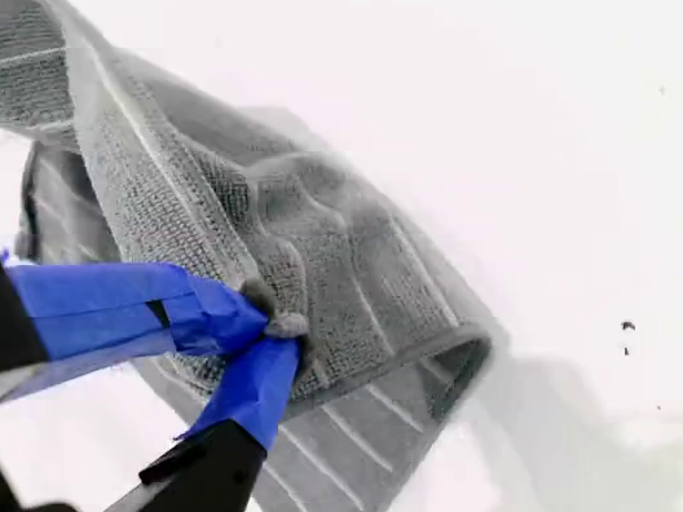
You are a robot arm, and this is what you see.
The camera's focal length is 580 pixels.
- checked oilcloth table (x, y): no checked oilcloth table in this image
